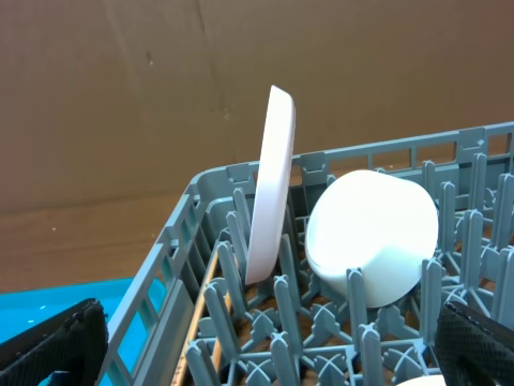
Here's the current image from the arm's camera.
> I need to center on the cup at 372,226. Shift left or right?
From what I can see, right.
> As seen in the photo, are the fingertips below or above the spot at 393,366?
In the photo, the fingertips are above the spot at 393,366.
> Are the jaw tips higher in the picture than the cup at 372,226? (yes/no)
No.
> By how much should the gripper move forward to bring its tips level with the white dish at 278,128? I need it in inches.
About 7.3 in.
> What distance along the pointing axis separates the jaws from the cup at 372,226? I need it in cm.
That'd be 15.9 cm.
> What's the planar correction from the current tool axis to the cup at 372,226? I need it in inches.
Move the gripper 3.0 in right and 2.5 in down.
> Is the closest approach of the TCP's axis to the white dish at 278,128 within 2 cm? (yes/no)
Yes.
